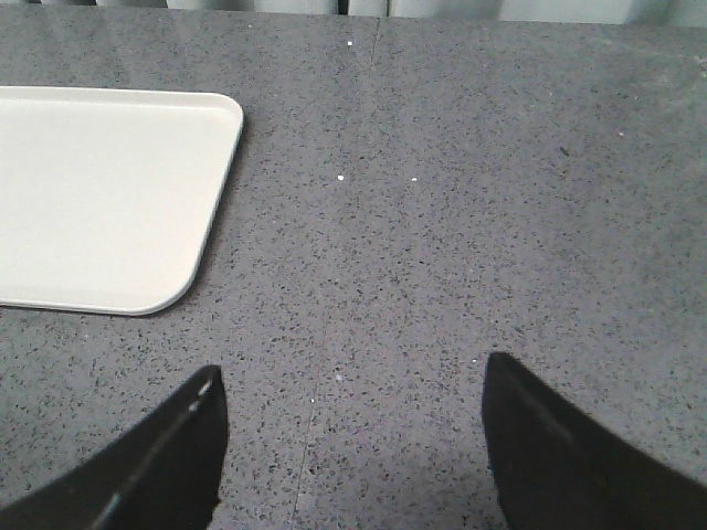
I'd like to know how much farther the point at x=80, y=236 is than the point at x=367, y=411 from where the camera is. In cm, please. 8.3 centimetres
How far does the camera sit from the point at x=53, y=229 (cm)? 40.5 centimetres
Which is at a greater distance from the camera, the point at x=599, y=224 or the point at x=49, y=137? the point at x=49, y=137
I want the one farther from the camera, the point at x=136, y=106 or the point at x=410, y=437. the point at x=136, y=106
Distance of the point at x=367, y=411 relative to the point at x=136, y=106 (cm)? 34.4 centimetres
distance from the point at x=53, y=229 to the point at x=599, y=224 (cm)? 39.8 centimetres
